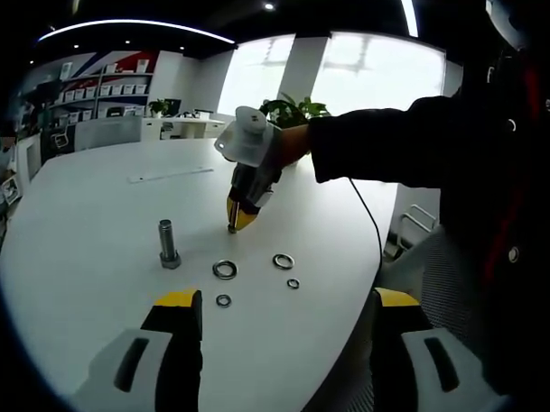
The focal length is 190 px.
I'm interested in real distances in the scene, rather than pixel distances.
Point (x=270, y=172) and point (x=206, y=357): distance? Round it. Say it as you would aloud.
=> twenty-four centimetres
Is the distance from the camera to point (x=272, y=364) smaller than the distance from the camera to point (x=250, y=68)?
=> yes
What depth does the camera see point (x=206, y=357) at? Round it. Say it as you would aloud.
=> thirteen centimetres
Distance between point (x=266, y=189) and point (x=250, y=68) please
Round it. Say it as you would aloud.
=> three hundred eighty-seven centimetres
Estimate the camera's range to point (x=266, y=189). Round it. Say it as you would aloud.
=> twenty-eight centimetres
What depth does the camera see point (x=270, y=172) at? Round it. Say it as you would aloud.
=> twenty-seven centimetres
